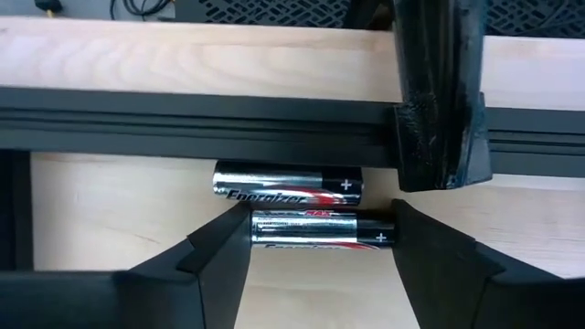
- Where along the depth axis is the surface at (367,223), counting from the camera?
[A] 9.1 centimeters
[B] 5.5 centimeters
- A
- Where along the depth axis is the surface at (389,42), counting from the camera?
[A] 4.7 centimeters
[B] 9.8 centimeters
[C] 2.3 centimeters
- B
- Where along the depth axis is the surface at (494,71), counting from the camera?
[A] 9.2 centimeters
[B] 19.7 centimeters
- A
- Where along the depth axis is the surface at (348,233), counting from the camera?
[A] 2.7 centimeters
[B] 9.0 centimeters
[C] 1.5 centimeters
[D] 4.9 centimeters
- B
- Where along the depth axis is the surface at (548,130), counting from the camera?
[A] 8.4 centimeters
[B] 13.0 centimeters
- A
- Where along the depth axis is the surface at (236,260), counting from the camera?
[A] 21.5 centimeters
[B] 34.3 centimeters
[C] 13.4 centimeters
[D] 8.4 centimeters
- D
